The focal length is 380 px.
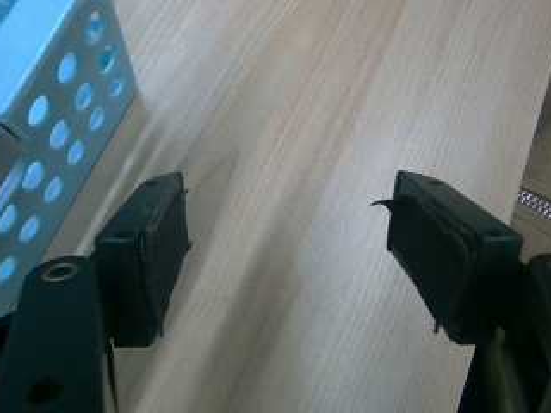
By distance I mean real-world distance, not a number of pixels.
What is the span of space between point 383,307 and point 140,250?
11.3cm

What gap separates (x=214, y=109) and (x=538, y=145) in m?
0.178

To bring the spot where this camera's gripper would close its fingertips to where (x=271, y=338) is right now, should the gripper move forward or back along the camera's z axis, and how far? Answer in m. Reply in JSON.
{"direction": "forward", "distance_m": 0.034}

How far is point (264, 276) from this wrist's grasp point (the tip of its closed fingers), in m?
0.049

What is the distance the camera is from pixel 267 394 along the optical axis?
5.53 inches

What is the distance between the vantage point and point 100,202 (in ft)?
0.490

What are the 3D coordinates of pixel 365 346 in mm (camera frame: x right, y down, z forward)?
(36, 56, 150)

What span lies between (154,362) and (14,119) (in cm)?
9.9

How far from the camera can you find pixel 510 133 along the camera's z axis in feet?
0.604

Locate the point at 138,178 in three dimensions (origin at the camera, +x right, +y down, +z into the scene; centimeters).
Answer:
(-5.7, -1.2, 15.3)

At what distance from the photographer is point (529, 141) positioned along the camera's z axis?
0.184 metres

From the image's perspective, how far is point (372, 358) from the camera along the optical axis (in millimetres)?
149

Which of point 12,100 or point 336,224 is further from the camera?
point 336,224

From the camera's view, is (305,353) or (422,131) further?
(422,131)

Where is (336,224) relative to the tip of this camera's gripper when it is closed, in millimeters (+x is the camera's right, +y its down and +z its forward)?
(20, 6, 49)

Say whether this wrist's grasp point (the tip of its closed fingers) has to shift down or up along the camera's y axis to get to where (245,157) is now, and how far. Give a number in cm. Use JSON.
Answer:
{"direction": "up", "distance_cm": 2.3}

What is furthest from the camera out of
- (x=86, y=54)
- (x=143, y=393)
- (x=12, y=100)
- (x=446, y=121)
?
(x=446, y=121)

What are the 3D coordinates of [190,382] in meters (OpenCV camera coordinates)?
(-0.032, 0.066, 0.138)

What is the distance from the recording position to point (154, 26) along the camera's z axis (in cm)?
17.2

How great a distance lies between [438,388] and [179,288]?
0.110m

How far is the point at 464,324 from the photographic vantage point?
79 mm

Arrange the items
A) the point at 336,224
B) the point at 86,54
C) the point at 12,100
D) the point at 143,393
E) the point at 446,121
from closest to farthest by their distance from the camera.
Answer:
the point at 12,100
the point at 86,54
the point at 143,393
the point at 336,224
the point at 446,121

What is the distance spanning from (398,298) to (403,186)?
7.2 cm

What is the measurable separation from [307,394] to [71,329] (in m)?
0.110

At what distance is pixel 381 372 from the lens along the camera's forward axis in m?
0.148

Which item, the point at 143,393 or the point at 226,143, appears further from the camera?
the point at 226,143

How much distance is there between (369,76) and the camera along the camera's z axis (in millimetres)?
181
